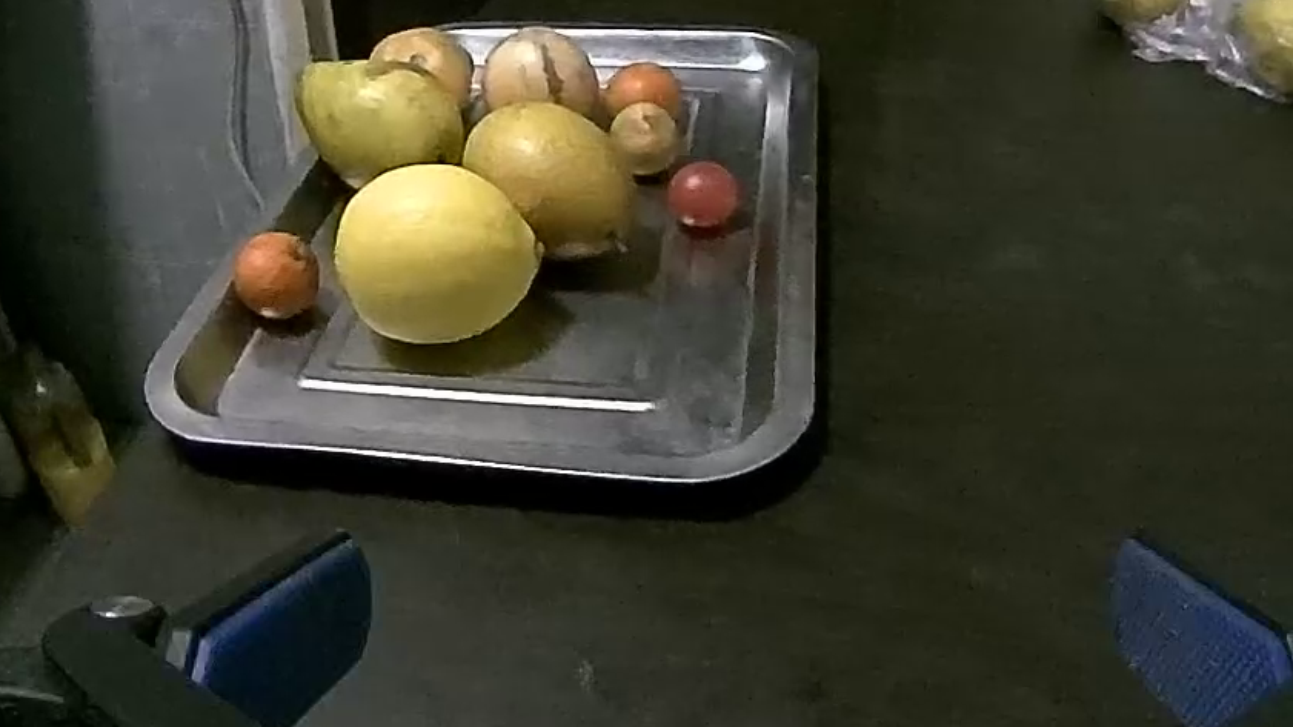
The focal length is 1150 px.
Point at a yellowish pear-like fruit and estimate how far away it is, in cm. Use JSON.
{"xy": [552, 156], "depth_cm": 37.8}
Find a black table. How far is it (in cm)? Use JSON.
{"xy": [1113, 312], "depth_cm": 38.9}
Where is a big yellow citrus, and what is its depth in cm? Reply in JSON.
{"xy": [437, 251], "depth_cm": 33.8}
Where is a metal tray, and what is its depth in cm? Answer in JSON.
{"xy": [775, 282], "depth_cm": 38.3}
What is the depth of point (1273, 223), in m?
0.440
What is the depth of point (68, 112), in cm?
115.3
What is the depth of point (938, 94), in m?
0.533
